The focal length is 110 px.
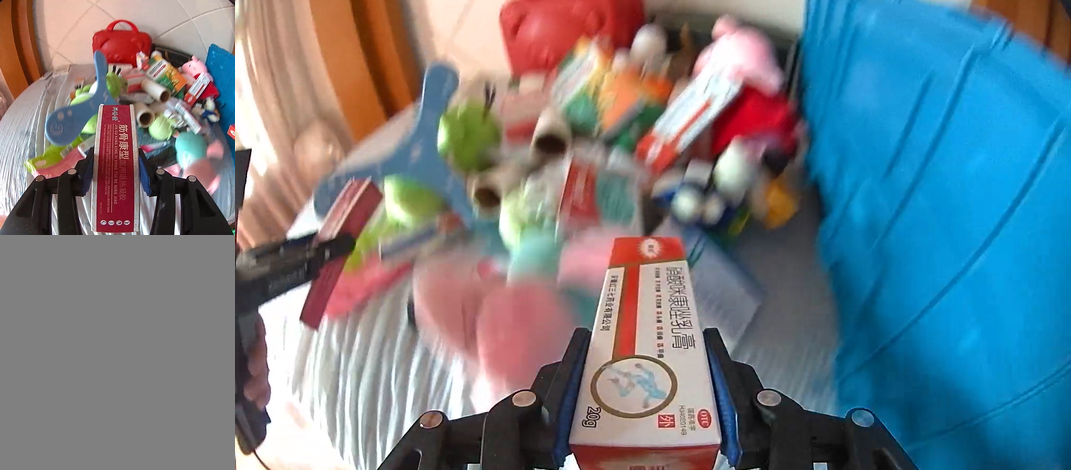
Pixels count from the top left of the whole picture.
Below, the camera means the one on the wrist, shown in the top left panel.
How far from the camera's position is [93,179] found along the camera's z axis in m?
0.083

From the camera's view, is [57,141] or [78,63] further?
[78,63]

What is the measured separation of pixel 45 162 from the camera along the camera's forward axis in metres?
0.196

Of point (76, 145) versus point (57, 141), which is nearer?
point (57, 141)

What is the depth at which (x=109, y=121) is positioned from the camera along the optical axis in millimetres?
120

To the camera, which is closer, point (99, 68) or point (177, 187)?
point (177, 187)

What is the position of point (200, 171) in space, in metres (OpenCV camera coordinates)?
(0.158, 0.101, 0.148)

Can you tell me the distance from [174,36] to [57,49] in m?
0.777

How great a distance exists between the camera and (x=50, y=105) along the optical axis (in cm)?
37.3

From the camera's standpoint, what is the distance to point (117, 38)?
1.359ft

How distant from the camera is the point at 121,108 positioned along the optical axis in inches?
5.21

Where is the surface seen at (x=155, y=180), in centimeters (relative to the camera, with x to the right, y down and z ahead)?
(2.8, 4.5, 6.8)

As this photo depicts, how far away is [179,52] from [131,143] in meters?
0.600

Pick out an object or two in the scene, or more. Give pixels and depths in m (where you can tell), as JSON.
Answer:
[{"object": "blue paddle", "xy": [72, 117], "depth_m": 0.153}, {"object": "blue panel", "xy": [233, 87]}, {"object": "red handbag", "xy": [122, 45], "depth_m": 0.432}, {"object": "long dark-red box", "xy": [115, 162], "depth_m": 0.092}, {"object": "striped cloth", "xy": [16, 135]}]

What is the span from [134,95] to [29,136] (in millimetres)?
370

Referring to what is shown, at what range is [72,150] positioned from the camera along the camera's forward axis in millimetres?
247

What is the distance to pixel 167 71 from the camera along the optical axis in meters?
0.311

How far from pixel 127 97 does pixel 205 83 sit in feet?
0.943
